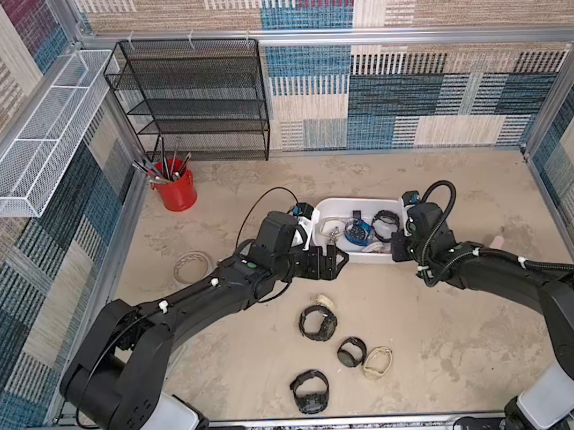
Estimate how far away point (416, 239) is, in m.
0.776
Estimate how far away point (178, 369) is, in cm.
84.4
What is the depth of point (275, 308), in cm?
93.1
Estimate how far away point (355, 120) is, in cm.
119.1
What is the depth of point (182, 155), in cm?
103.7
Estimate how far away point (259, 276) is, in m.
0.651
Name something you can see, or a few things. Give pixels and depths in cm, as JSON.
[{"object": "black rugged digital watch", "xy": [384, 216], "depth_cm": 102.4}, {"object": "beige strap steel watch", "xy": [323, 300], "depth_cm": 88.6}, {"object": "translucent blue watch", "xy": [361, 233], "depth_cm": 103.7}, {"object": "black slim band watch", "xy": [352, 351], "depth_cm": 86.6}, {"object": "large black sport watch", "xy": [328, 328], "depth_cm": 85.6}, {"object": "black wire shelf rack", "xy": [222, 108], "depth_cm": 115.1}]
